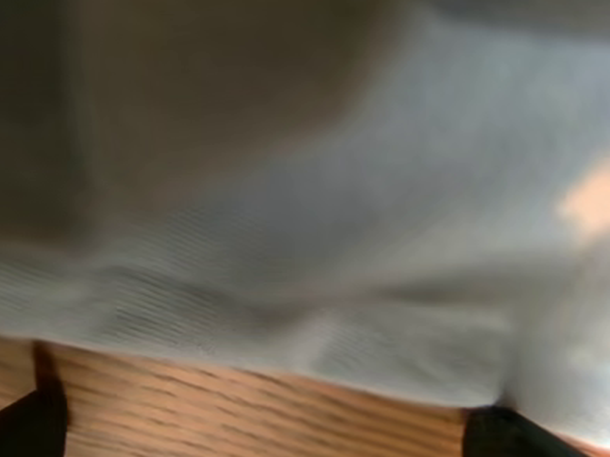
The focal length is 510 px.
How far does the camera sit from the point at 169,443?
9.7 centimetres

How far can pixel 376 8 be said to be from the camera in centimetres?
6.3

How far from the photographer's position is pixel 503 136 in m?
0.07

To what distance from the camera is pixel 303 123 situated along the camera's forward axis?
0.07 m

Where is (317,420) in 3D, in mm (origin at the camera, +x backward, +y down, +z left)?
(-96, 37, -2)

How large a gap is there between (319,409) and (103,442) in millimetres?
43

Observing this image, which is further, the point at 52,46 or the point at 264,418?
the point at 264,418

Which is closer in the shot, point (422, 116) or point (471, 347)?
point (422, 116)

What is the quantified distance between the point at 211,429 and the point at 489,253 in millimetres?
60

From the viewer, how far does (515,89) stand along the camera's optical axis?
6.9 centimetres

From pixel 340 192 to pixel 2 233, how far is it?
5.1 cm

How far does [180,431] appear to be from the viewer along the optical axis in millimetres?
96

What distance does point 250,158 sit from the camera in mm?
71

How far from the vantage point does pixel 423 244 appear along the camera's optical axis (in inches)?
3.12

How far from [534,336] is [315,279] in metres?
0.04

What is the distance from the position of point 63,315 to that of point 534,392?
0.281ft

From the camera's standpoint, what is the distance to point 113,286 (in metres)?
0.08

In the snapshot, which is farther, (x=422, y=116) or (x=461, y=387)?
(x=461, y=387)

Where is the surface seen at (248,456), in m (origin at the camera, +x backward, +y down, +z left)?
(-0.100, 0.046, 0.011)

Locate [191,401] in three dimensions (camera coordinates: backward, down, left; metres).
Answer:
(-0.092, 0.032, 0.021)
